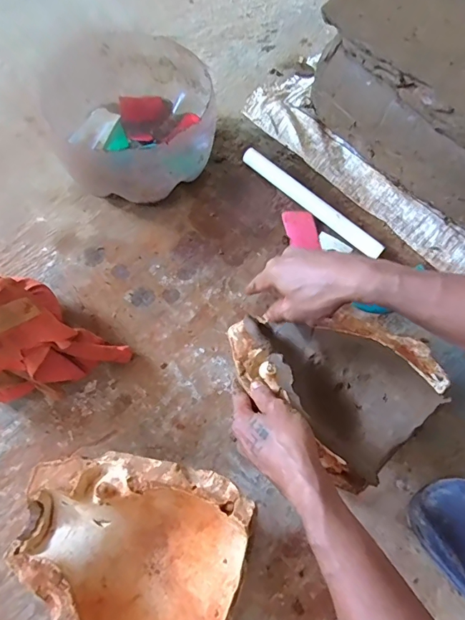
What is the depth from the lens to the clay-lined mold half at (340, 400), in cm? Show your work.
Opposite edges: (227, 329), (377, 483)
Real size parallel to the image plane ≈ 25.0 cm
Apparent size = √((377 - 227)² + (483 - 329)²) = 215 px
Focal length ≈ 420 px
Depth = focal length × real size / apparent size = 420 × 25.0 / 215 = 48.8 cm
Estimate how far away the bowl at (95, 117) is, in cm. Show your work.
Opposite edges: (42, 114), (216, 114)
Real size parallel to the image plane ≈ 26.4 cm
Apparent size = 216 - 42 = 174 px
Depth = focal length × real size / apparent size = 420 × 26.4 / 174 = 63.7 cm
